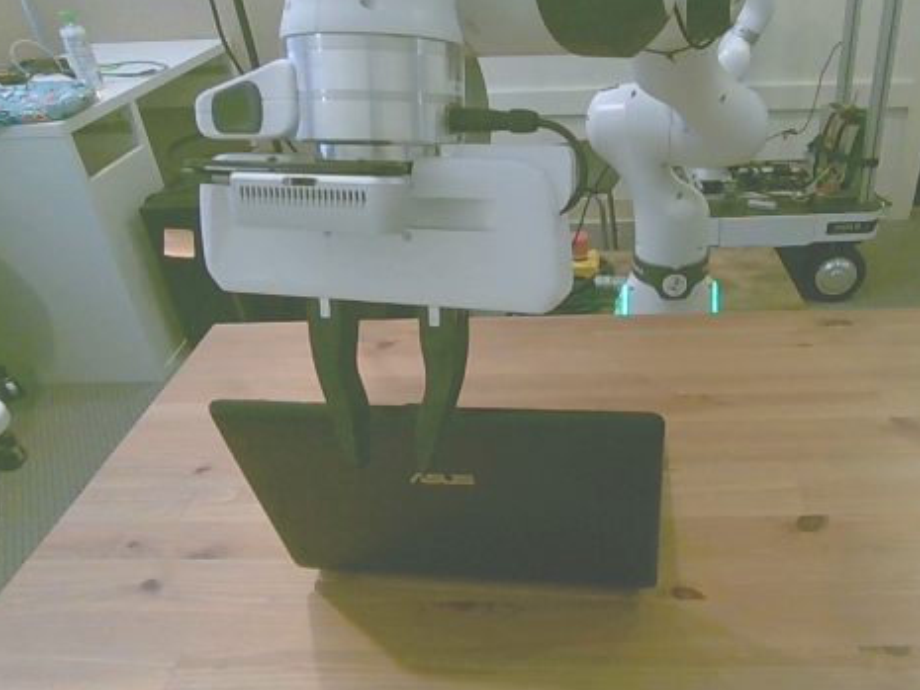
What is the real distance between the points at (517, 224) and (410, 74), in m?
0.08
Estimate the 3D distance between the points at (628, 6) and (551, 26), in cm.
4.2
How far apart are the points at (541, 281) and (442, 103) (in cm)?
9.4
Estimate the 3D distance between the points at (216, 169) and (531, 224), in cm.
16.6
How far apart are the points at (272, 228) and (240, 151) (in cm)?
4.0
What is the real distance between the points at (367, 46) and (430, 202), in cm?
7.4
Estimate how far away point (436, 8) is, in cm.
34.9
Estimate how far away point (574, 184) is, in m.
0.37
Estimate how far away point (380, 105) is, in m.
0.34
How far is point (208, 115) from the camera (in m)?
0.38
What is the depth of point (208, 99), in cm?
37.3
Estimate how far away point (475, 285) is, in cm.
37.6
